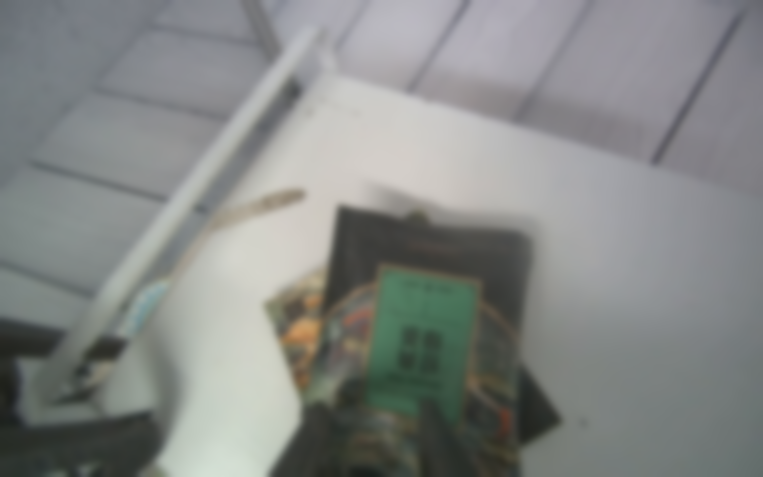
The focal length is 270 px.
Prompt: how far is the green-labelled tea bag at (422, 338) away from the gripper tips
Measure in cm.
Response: 2.8

